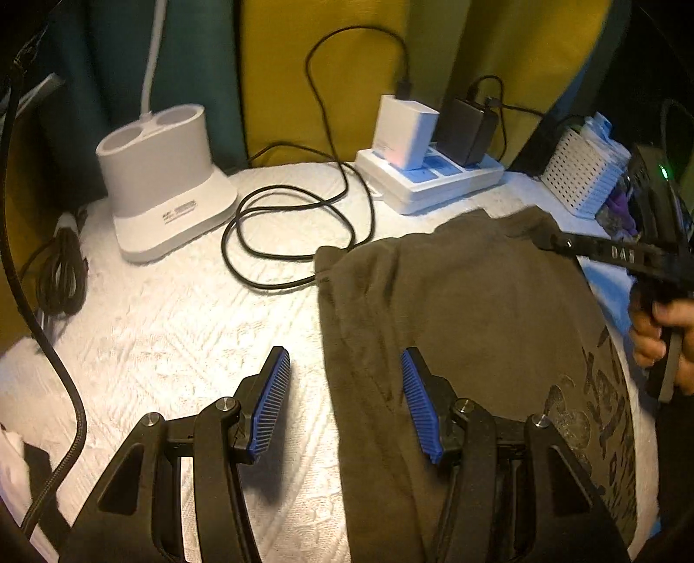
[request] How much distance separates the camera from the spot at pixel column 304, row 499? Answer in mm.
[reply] 88 mm
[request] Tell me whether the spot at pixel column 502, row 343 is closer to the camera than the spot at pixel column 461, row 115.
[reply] yes
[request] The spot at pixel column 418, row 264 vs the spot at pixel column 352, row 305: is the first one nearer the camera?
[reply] no
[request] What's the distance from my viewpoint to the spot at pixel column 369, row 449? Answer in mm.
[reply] 97 mm
